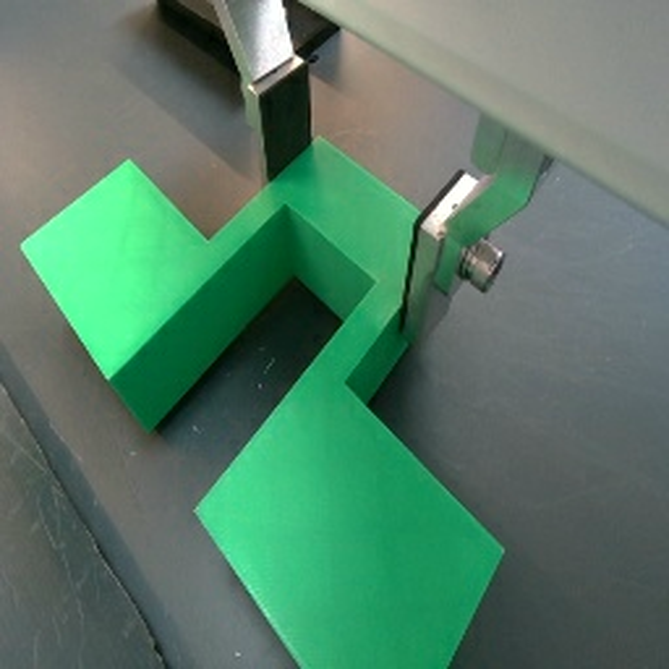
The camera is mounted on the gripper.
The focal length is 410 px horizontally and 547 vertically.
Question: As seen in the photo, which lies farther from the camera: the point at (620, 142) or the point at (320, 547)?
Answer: The point at (320, 547)

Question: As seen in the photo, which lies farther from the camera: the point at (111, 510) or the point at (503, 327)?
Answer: The point at (503, 327)

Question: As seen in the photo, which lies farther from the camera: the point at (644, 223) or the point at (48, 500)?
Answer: The point at (644, 223)

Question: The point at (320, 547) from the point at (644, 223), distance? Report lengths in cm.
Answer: Roughly 18.2 cm

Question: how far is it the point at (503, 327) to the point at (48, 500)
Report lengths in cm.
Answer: Roughly 16.7 cm

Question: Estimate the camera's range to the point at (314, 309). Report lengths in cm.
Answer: Roughly 16.9 cm

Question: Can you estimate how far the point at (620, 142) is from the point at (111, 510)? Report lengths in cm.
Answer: Roughly 15.4 cm

